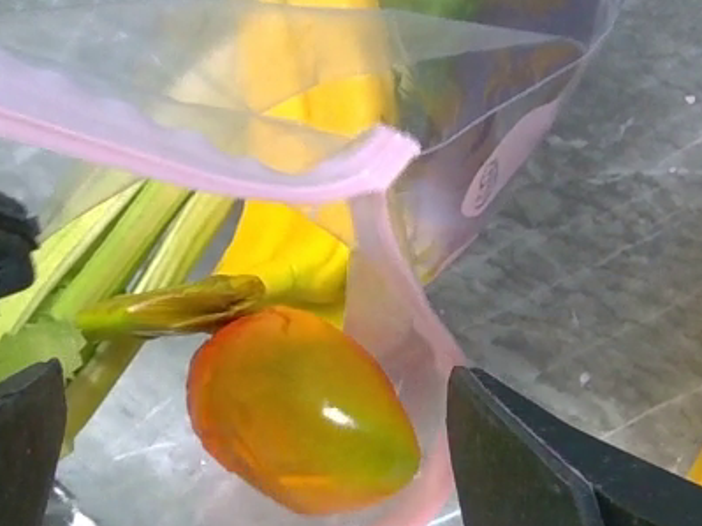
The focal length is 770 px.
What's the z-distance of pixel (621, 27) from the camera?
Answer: 39.4 cm
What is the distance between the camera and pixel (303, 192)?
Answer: 12.7 cm
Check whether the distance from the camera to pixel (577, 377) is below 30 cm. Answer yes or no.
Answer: no
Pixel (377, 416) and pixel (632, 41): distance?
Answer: 29.8 cm
